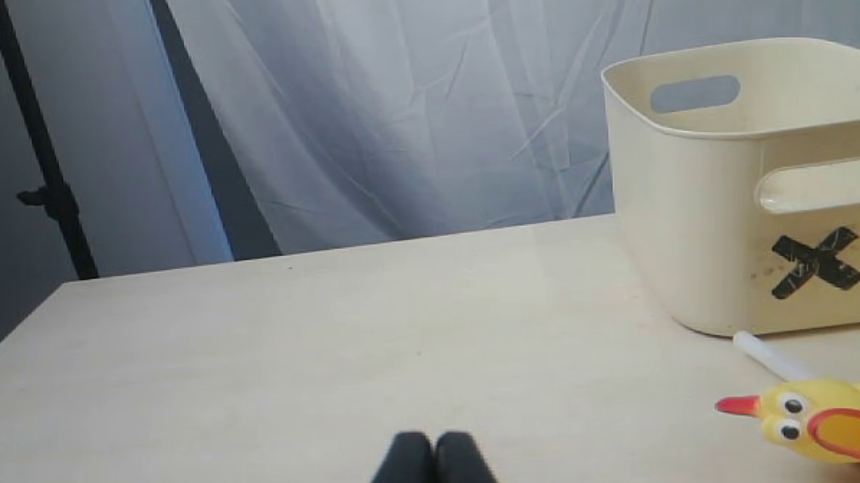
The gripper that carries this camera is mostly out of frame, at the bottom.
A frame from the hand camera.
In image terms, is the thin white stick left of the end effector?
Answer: no
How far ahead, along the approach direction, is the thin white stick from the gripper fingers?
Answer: 0.313 metres
